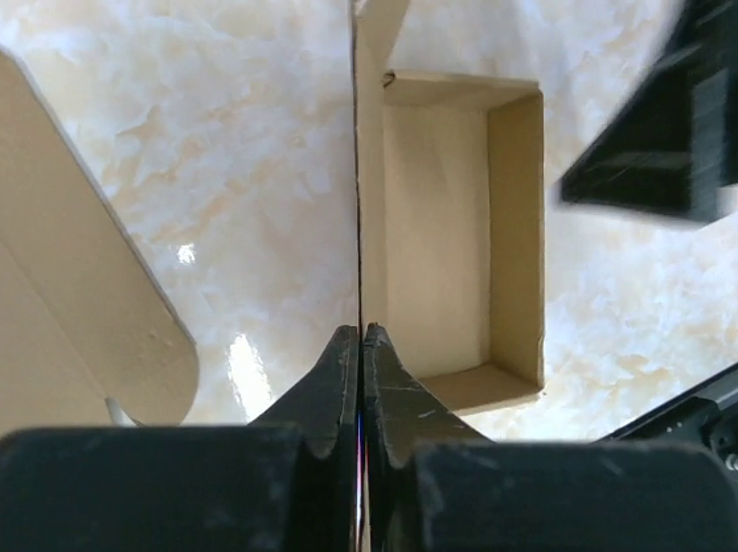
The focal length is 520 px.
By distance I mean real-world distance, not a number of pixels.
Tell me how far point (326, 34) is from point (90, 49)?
0.425ft

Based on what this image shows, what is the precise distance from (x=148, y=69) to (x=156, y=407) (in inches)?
7.38

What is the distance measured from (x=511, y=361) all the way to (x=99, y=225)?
0.829ft

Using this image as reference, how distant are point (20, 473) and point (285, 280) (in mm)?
277

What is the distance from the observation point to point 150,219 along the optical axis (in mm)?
284

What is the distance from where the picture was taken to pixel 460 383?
321 mm

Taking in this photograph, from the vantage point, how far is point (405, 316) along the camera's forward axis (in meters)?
0.33

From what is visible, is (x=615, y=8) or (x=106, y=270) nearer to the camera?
(x=106, y=270)

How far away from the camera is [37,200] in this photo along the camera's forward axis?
10.16 inches

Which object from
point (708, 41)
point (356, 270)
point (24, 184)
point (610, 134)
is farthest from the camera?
point (356, 270)

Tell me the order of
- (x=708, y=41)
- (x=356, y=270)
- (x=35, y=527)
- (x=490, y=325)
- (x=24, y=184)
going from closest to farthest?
1. (x=35, y=527)
2. (x=708, y=41)
3. (x=24, y=184)
4. (x=356, y=270)
5. (x=490, y=325)

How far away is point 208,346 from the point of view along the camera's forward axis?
0.30m

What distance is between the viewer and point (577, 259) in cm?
36.7

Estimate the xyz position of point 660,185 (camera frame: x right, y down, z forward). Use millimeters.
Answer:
(120, -37, 212)

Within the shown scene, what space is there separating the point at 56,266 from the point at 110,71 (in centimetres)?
10.8

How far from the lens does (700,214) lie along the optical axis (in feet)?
0.65

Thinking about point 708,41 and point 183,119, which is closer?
point 708,41

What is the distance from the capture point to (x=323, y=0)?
0.989ft

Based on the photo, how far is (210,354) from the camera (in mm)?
299

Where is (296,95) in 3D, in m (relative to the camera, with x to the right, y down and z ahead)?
(-0.042, -0.106, 0.302)

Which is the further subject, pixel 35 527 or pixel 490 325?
pixel 490 325

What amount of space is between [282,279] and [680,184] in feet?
0.68

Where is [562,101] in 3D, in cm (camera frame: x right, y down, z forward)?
(13.3, -12.0, 35.3)
